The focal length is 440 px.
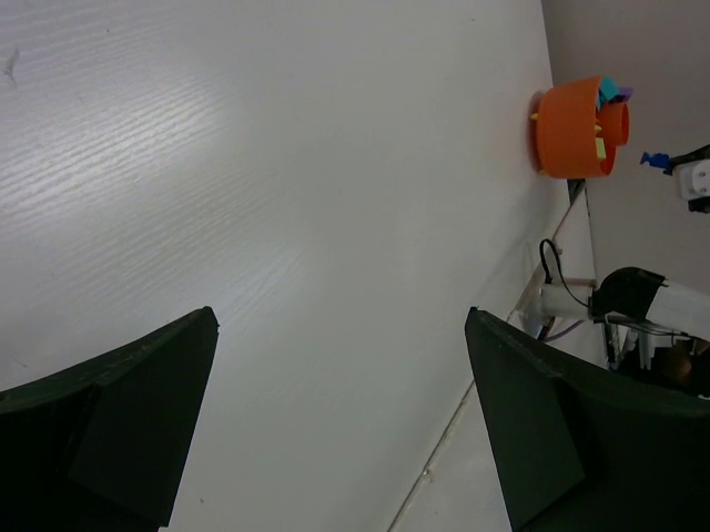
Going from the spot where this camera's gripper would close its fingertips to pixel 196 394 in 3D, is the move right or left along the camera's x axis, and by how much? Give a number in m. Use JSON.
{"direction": "left", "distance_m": 0.044}

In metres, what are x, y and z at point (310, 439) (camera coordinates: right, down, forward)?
(-0.039, 0.137, 0.342)

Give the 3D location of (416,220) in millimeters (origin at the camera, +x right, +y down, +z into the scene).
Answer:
(58, -47, 444)

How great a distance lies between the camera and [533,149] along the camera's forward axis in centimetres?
67.9

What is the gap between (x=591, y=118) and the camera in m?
0.596

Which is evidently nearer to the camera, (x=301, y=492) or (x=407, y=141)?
(x=301, y=492)

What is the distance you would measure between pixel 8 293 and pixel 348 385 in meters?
0.251

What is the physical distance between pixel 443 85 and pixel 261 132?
26.0cm

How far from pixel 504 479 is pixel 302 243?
9.50 inches

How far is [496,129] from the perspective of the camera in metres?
0.578

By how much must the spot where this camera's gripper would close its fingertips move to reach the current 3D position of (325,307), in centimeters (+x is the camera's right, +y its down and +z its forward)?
(-2.0, 1.4, 20.2)

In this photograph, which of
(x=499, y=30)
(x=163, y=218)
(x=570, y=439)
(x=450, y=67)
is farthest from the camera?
(x=499, y=30)

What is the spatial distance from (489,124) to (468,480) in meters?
0.456

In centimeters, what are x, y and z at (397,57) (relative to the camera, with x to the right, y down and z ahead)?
(3.6, -19.8, 40.9)

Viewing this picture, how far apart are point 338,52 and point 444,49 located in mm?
176

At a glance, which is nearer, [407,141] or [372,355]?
[372,355]

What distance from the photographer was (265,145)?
0.301m

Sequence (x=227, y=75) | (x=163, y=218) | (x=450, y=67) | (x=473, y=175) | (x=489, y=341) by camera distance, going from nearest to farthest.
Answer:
(x=489, y=341), (x=163, y=218), (x=227, y=75), (x=450, y=67), (x=473, y=175)

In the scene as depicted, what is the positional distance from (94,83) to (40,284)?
10.4 cm

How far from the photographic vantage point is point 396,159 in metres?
0.414

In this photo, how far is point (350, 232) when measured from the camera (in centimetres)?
36.8

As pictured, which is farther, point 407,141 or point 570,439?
point 407,141

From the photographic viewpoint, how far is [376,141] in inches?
15.39

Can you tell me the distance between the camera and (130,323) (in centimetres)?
23.8

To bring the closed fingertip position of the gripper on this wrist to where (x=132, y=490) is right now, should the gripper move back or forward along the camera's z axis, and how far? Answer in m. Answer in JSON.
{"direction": "back", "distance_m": 0.053}

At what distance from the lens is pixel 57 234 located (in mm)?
210

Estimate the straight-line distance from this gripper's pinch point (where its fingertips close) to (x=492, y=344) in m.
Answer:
0.052
